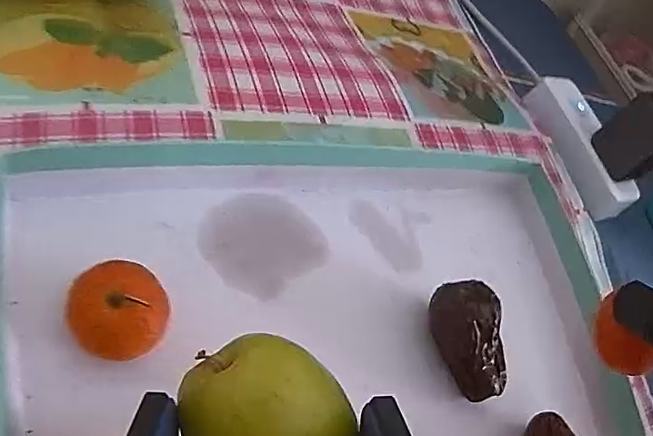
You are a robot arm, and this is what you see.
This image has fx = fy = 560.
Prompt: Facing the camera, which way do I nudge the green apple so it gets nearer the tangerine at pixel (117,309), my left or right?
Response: Right.

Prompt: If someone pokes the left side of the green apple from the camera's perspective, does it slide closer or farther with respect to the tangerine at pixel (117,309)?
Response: Farther.

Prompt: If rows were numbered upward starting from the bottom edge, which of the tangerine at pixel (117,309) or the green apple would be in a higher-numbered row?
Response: The tangerine.

